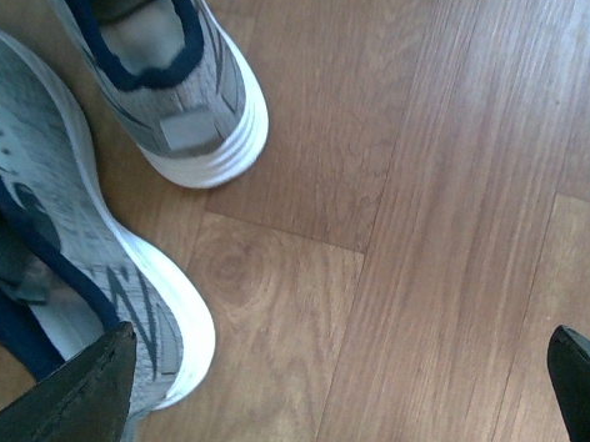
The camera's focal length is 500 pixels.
| the surface at (x=26, y=179) camera distance | 0.229m |
| straight-line distance the surface at (x=39, y=159) to the surface at (x=438, y=246) | 0.233m |
| distance from camera to the surface at (x=39, y=159) | 0.246m |
| true distance the surface at (x=468, y=184) to the surface at (x=26, y=179) | 0.251m |
| estimated depth of the surface at (x=454, y=101) | 0.320m |
| depth at the surface at (x=325, y=383) | 0.314m |
